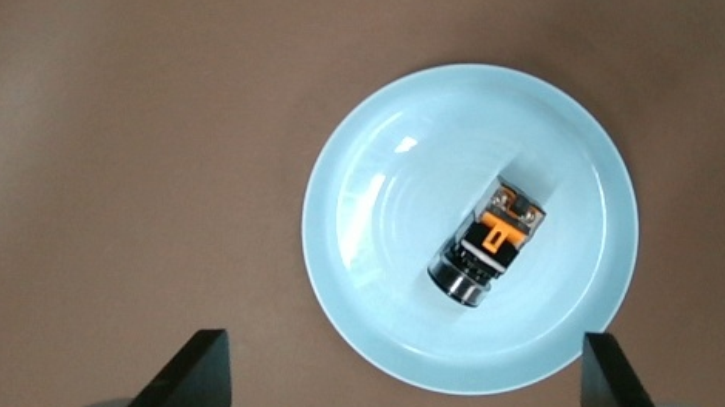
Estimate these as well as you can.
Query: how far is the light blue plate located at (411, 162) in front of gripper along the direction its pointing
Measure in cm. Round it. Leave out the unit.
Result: 18
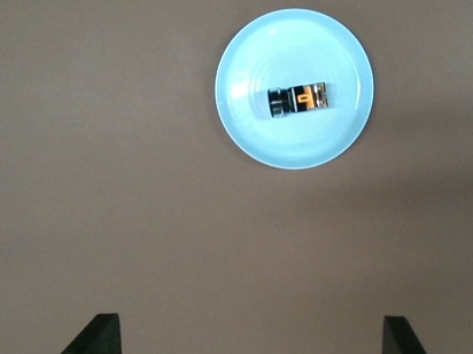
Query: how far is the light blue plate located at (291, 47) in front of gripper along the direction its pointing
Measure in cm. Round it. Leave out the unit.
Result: 38
